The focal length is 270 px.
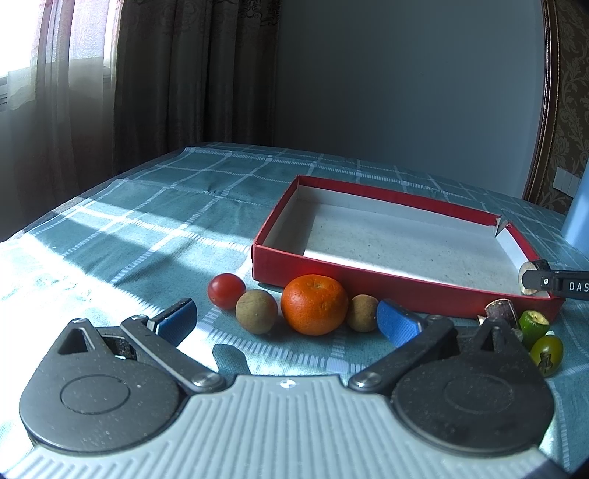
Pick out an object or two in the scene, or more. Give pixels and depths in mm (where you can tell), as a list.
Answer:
- green tomato (547, 354)
- teal checked cloth (147, 228): 270 mm
- red tomato (225, 290): 181 mm

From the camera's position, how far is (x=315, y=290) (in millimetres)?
169

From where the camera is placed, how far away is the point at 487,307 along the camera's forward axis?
170 millimetres

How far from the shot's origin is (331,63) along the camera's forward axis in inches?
41.85

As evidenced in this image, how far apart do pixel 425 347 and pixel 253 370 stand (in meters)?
0.104

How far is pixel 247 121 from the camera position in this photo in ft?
3.789

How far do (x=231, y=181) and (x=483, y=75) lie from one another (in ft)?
3.678

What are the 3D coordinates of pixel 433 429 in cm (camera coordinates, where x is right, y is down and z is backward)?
(2.9, 3.9, -3.8)

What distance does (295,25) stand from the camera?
1.039 meters

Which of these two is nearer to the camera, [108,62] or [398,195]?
[398,195]

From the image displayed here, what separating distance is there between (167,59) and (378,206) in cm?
79.6

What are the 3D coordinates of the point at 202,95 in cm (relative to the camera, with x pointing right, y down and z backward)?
(-30.0, -48.9, -84.8)

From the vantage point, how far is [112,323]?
15.4cm

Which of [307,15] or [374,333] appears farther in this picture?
[307,15]

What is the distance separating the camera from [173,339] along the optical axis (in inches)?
4.10

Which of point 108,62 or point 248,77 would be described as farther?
point 248,77

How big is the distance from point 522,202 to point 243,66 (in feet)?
3.794

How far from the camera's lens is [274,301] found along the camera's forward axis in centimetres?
17.1
